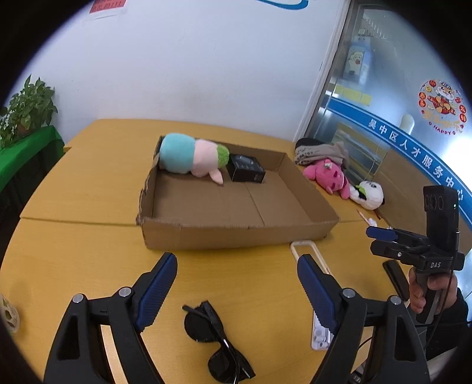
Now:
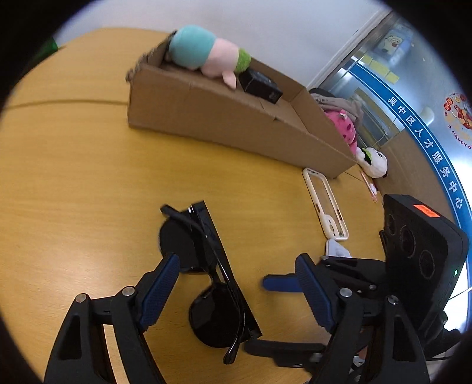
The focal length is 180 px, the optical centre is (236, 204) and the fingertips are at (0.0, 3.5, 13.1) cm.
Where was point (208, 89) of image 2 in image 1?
[193, 226]
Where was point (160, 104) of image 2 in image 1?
[165, 237]
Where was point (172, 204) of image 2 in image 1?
[188, 304]
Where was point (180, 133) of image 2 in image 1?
[185, 249]
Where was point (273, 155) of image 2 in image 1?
[259, 245]
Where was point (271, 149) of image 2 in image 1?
[255, 242]
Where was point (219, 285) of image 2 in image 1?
[225, 348]
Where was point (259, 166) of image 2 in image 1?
[250, 257]
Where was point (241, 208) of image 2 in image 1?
[237, 296]
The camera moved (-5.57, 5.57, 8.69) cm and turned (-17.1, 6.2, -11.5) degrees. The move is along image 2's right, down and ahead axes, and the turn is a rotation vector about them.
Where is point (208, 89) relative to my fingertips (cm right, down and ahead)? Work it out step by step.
In image 1: (193, 226)
Lens distortion: too large to triangulate
Depth ≈ 14.6 cm
Right of the camera ≈ -2.6 cm
Down from the camera ≈ -11.0 cm
Offset = (right, down, depth) - fingertips = (-2.6, -11.0, 14.6) - (0.0, 3.5, 13.1) = (-2.6, -14.5, 1.5) cm
Is that point where the fingertips would close? no
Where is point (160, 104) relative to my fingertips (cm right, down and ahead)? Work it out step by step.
In image 1: (165, 237)
Lens distortion: too large to triangulate
Depth ≈ 15.6 cm
Right of the camera ≈ -7.9 cm
Down from the camera ≈ -10.4 cm
Offset = (right, down, depth) - fingertips = (-7.9, -10.4, 15.6) - (0.0, 3.5, 13.1) = (-7.9, -13.9, 2.5) cm
Is that point where the fingertips would close? no
